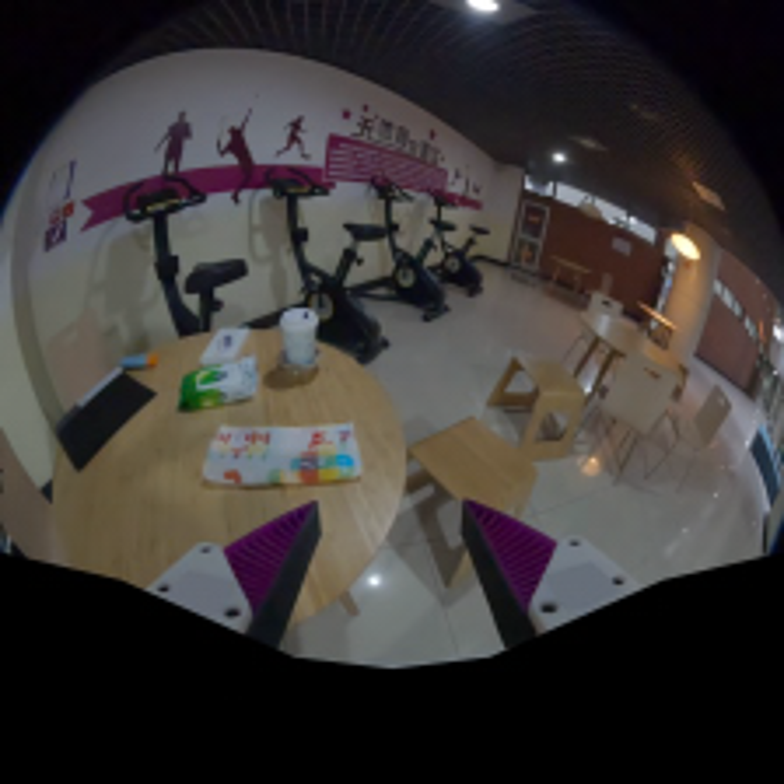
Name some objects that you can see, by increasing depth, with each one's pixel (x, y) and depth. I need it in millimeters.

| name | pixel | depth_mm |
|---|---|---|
| green wipes package | [232, 383] | 624 |
| white paper cup | [299, 327] | 659 |
| round wooden table | [173, 365] | 713 |
| wooden stool | [467, 460] | 1044 |
| black exercise bike | [187, 190] | 1350 |
| beige chair | [638, 397] | 1351 |
| wooden stool | [554, 390] | 1522 |
| round wooden table | [621, 337] | 1563 |
| black exercise bike | [344, 323] | 2315 |
| beige chair | [600, 302] | 2490 |
| black exercise bike | [414, 285] | 3362 |
| black exercise bike | [456, 267] | 4336 |

